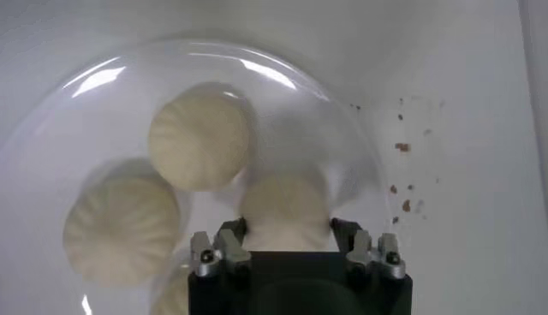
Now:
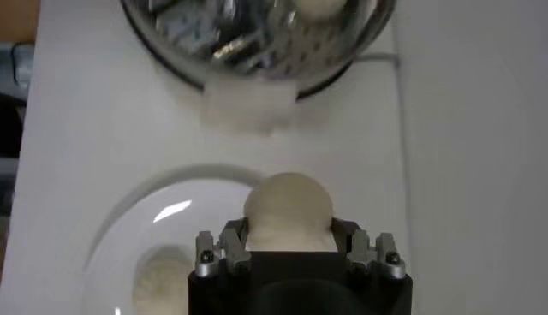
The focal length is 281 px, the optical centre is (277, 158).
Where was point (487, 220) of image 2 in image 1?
out of view
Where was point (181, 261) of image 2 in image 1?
[159, 182]
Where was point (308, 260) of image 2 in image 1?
on the gripper
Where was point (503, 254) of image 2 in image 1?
out of view
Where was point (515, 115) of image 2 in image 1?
out of view
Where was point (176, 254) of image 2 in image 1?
[150, 171]
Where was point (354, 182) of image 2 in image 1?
[446, 54]
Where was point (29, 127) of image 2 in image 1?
out of view
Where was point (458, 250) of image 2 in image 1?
out of view
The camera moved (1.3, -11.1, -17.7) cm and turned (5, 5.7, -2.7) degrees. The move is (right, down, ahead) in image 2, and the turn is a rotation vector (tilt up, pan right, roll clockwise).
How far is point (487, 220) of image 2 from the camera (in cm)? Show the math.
Match in image 1: out of view, so can't triangulate
Depth ≈ 33.8 cm
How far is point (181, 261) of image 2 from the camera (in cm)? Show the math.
Match in image 1: (159, 182)
Lens distortion: small
Corrected for the turn = (159, 182) rotated by (-5, -5.7, 2.7) degrees = (121, 202)
Parallax in x = 121 - 181 = -60 px
Pixels from centre = 121 - 277 = -156 px
Depth = (focal length × move right - pixels from centre × move ahead) / parallax = (281 × 1.3 - (-156) × (-17.7)) / (-60) = (365.3 - 2761.2) / (-60) = -2395.9 / (-60) = 39.9 cm
